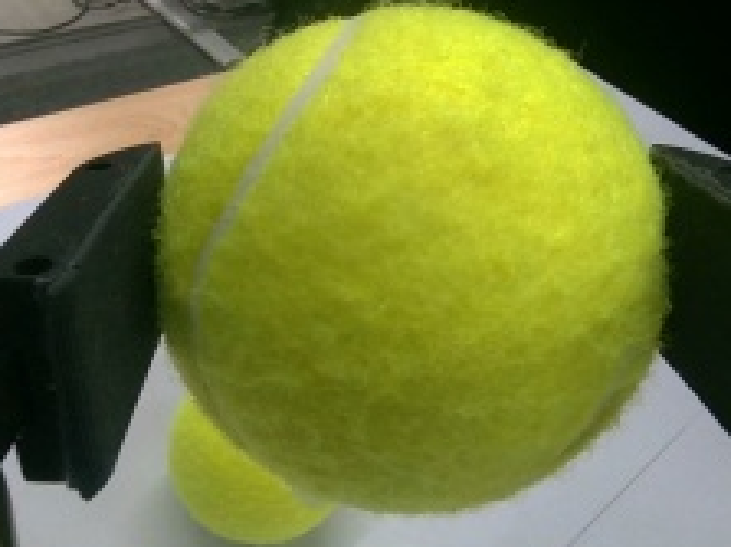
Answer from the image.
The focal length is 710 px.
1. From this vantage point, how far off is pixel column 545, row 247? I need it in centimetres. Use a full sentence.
The distance from the camera to pixel column 545, row 247 comes out to 8.2 cm.
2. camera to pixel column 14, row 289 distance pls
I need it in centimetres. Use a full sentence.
In camera coordinates, pixel column 14, row 289 has a depth of 7.5 cm.
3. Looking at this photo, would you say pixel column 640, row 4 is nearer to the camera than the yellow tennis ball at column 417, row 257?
No
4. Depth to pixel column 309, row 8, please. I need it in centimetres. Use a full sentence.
Relative to the camera, pixel column 309, row 8 sits at a depth of 192.5 cm.
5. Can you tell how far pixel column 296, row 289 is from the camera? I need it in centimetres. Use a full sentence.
Pixel column 296, row 289 appears at a camera distance of 8.2 cm.
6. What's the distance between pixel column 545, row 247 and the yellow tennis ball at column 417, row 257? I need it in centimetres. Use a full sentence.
The vector from pixel column 545, row 247 to the yellow tennis ball at column 417, row 257 has a length of 1.5 cm.
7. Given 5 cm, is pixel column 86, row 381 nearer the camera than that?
No
